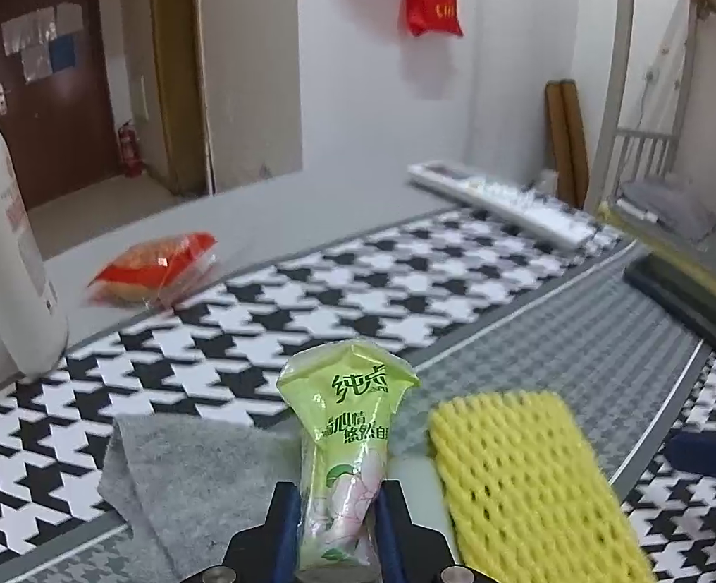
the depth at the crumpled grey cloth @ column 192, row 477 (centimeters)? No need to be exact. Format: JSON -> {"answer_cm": 12}
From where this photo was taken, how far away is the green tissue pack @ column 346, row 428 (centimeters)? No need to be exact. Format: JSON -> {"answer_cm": 11}
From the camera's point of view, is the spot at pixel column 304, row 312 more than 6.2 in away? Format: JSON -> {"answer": true}
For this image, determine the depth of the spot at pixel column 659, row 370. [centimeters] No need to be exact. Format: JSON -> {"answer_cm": 21}
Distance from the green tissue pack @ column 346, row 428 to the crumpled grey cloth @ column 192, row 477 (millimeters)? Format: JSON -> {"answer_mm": 57}
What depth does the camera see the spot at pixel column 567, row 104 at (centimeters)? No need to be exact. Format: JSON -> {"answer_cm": 192}
